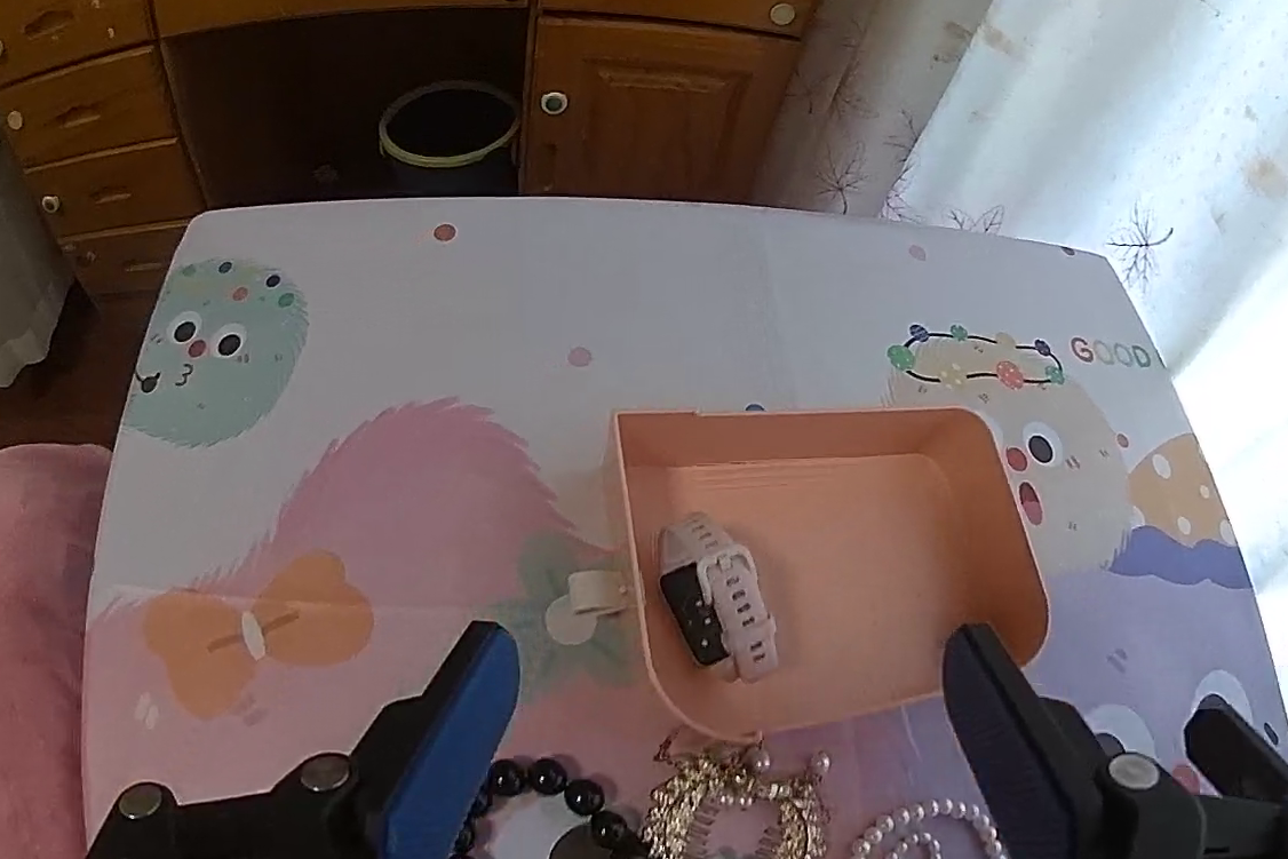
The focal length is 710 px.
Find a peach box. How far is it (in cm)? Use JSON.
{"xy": [881, 527], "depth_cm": 32.9}
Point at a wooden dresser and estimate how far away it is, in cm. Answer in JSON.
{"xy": [214, 48], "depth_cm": 64.9}
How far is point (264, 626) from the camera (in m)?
0.235
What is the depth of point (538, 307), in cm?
34.7
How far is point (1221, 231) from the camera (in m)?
0.385
